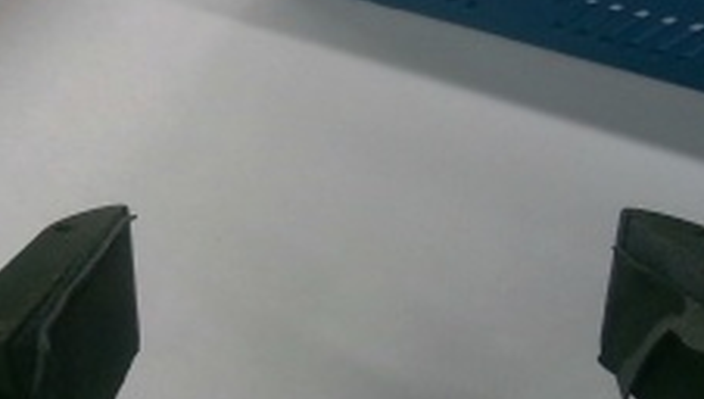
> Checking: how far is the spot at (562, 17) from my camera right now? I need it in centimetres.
18.3 centimetres from the camera.
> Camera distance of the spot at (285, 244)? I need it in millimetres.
About 165 millimetres.
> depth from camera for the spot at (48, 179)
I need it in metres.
Maybe 0.183 metres.
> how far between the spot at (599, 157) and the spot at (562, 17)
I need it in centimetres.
Roughly 4.0 centimetres in a straight line.
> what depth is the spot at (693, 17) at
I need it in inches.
It's 6.5 inches away.
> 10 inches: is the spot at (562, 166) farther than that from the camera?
no
